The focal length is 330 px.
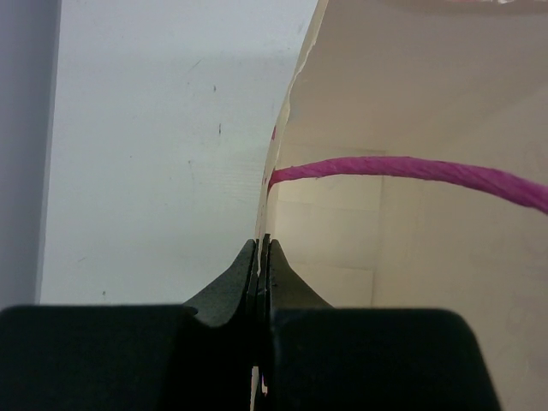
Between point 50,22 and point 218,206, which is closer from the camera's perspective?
point 218,206

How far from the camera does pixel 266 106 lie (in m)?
0.38

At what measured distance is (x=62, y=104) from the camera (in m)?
0.41

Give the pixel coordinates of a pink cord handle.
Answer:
[411,168]

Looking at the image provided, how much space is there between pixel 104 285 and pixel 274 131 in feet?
0.88

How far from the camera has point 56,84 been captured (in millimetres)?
409

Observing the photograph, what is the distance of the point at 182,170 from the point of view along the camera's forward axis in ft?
1.26

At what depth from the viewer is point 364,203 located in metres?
0.36

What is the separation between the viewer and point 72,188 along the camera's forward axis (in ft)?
1.31

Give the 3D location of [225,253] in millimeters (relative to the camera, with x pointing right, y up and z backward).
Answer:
(-60, -51, -373)

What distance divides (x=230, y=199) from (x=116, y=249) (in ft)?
0.49

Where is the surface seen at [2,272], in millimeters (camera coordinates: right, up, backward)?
(-325, -76, -388)

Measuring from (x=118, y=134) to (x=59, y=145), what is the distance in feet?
0.26

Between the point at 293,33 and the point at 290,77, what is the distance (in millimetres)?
51

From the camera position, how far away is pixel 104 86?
1.315 ft

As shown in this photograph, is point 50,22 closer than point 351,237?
No

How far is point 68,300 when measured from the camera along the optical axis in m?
0.39
